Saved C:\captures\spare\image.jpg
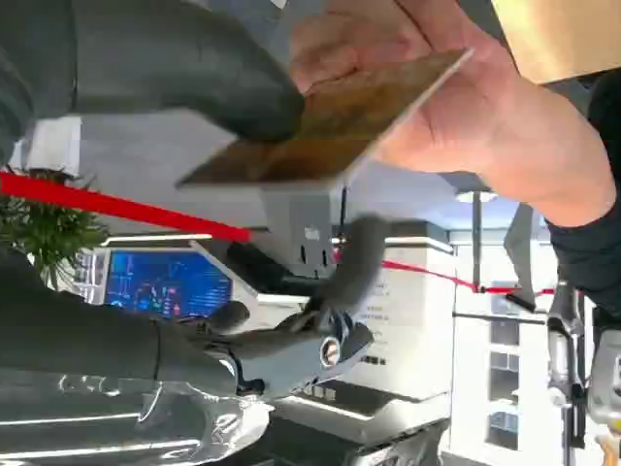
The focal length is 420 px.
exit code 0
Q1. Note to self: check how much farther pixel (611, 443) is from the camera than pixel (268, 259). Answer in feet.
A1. 1.1

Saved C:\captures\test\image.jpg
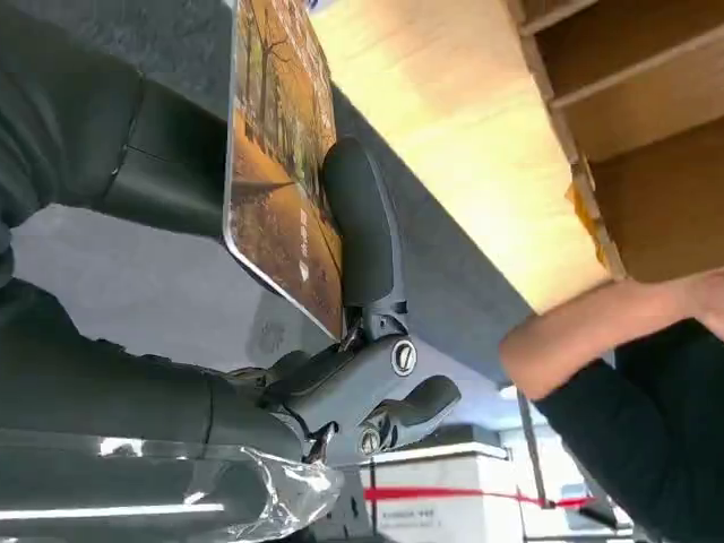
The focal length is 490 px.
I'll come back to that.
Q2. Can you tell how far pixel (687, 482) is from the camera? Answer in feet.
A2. 2.2

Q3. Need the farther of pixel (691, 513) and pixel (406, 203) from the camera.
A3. pixel (406, 203)

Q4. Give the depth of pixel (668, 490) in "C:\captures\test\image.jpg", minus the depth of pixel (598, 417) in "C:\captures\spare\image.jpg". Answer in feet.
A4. -2.9

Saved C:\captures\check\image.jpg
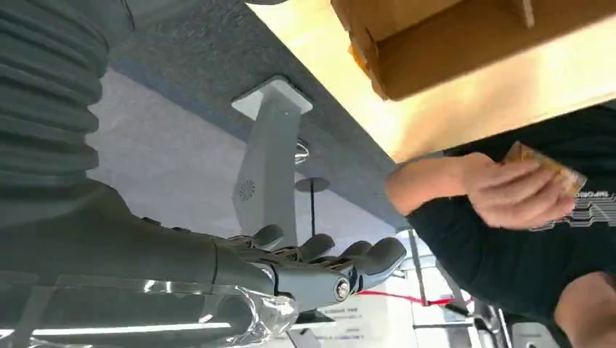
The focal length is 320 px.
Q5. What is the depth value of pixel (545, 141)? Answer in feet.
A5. 2.3

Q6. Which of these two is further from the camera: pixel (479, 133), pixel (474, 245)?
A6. pixel (474, 245)

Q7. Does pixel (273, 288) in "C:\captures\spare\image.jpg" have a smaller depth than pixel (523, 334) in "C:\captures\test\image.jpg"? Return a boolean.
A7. False

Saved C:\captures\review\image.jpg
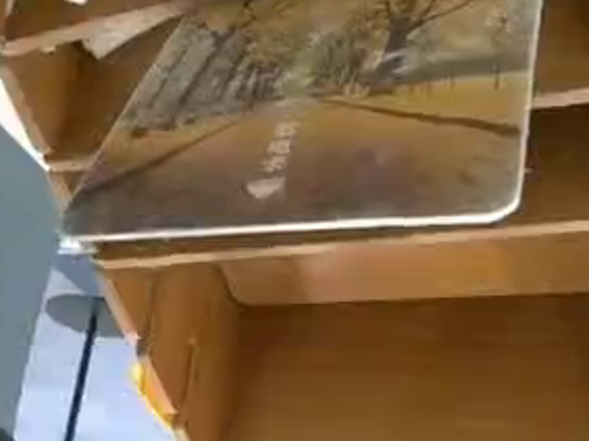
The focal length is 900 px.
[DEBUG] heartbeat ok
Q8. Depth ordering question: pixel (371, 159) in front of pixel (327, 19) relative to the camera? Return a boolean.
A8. True

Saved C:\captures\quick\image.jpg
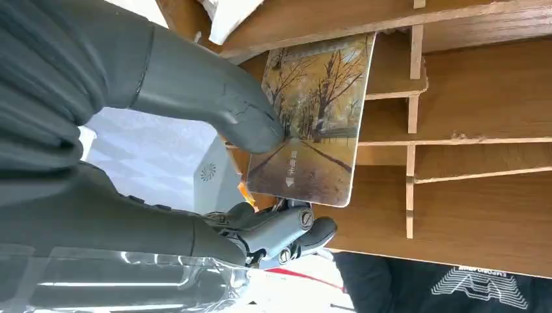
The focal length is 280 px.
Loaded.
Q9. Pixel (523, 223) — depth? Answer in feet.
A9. 0.6

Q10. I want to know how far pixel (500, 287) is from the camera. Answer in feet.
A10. 2.3

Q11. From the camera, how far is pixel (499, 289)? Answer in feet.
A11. 2.3

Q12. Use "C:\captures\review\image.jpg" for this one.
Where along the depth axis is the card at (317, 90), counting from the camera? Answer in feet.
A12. 0.4

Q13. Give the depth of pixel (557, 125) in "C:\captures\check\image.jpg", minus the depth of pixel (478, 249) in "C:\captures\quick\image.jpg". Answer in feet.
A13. 1.7

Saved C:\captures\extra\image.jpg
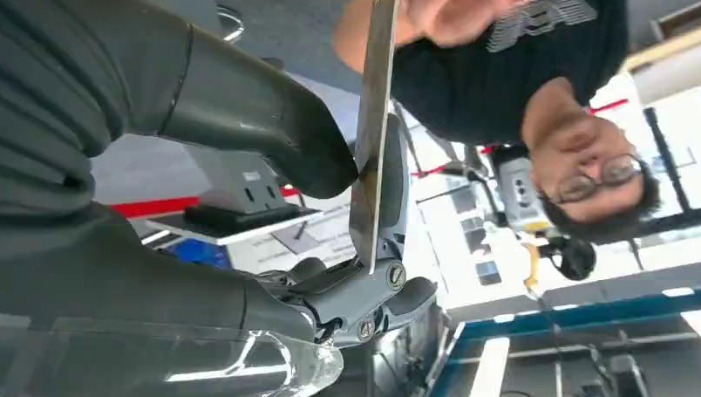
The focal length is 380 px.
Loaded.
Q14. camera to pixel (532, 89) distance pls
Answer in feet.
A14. 2.5

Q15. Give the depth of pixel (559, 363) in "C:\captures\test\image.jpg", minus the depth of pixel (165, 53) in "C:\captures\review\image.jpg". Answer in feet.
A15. 1.5

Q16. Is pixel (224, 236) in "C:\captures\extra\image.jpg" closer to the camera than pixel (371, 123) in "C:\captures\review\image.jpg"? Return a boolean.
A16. False

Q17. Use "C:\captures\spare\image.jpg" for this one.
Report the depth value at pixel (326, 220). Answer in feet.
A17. 4.2

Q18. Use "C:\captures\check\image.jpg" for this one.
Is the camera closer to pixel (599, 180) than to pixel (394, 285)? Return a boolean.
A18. True

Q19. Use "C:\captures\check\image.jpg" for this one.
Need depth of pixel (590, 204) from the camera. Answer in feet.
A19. 2.3

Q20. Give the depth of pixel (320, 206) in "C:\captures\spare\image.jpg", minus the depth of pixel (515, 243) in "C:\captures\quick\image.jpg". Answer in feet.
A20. 3.6

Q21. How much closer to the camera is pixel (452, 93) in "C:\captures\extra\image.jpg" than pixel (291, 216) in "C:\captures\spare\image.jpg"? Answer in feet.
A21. 1.3

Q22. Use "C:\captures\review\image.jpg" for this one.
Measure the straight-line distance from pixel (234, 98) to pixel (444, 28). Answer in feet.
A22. 0.1

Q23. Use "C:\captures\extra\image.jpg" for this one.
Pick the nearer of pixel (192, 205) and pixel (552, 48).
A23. pixel (552, 48)

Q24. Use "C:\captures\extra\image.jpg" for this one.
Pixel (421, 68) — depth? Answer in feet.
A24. 2.6

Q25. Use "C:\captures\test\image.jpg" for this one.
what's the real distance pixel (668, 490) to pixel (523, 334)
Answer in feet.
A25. 1.0

